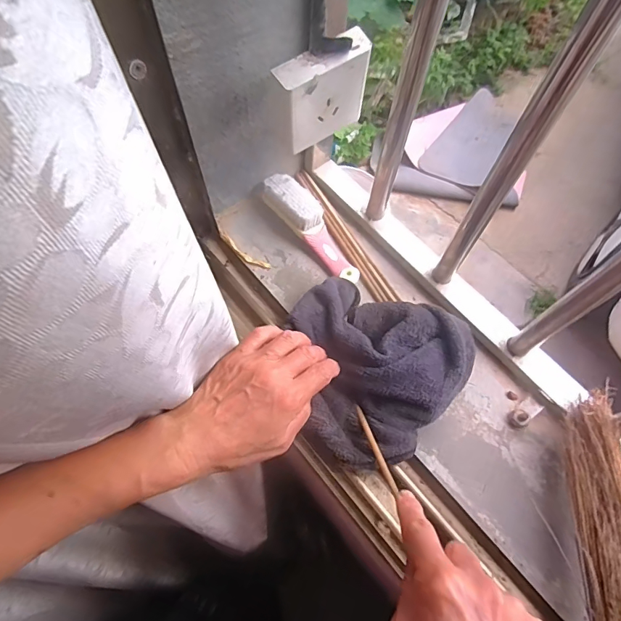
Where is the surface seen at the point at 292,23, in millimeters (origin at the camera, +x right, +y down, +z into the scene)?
(-16, -252, 375)

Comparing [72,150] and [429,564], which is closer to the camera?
[72,150]

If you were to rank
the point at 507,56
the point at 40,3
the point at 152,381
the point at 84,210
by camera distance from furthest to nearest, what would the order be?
the point at 507,56
the point at 152,381
the point at 84,210
the point at 40,3

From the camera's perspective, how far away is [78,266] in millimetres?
115

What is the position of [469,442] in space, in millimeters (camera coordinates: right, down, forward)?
(155, 128, 415)

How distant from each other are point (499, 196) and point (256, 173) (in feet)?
0.88

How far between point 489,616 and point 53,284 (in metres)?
0.26

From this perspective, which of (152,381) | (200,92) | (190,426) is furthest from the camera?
(200,92)

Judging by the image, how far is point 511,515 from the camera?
1.265ft

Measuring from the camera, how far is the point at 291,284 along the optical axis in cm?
47.3

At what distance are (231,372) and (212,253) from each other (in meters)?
0.17

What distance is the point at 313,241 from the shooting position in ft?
1.58

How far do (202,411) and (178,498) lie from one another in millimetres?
117

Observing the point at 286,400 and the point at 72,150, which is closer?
the point at 72,150

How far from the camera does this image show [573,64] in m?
0.25

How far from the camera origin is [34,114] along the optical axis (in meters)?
0.08

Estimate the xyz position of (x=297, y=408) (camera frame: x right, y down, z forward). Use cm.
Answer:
(-1.0, 7.7, 33.5)

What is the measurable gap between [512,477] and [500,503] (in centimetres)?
2.7

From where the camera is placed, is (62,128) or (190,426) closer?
(62,128)

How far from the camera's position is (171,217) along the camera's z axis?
0.17 meters

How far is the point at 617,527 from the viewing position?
341 mm

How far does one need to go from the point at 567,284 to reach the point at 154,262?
1.74 meters

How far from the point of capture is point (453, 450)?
16.14 inches
